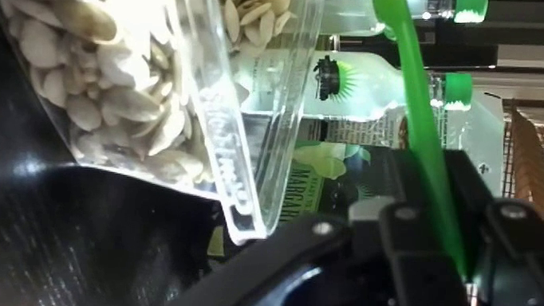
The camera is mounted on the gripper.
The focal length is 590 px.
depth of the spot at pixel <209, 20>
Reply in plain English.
That's 158 millimetres.

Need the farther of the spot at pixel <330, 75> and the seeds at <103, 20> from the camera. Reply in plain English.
That would be the spot at pixel <330, 75>.

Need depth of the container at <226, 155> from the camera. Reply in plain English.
183 millimetres or so.

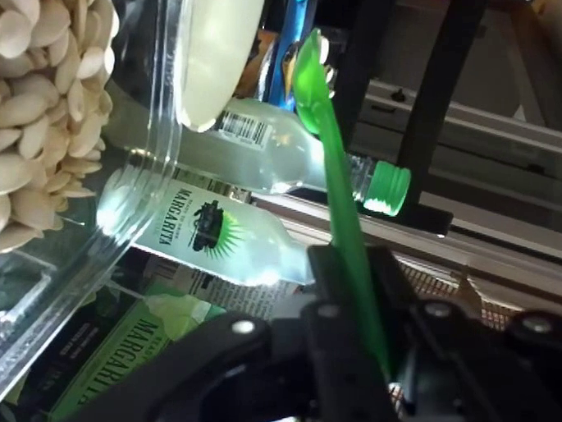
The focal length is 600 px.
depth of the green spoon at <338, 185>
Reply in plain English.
That's 172 millimetres.

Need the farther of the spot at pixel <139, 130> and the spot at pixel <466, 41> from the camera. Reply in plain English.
That would be the spot at pixel <466, 41>.

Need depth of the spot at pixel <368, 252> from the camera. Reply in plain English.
161 millimetres or so.

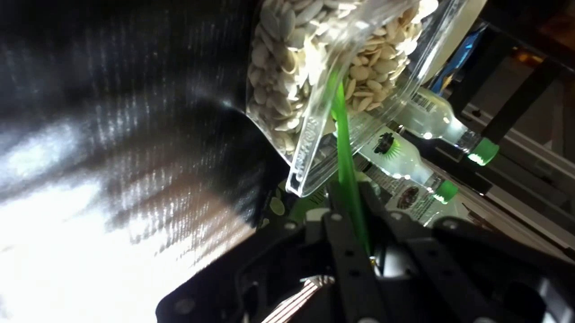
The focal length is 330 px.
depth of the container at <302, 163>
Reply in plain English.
That's 208 millimetres.

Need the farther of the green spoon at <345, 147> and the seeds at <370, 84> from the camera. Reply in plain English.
That would be the seeds.

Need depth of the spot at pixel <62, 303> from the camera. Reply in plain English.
212 millimetres or so.

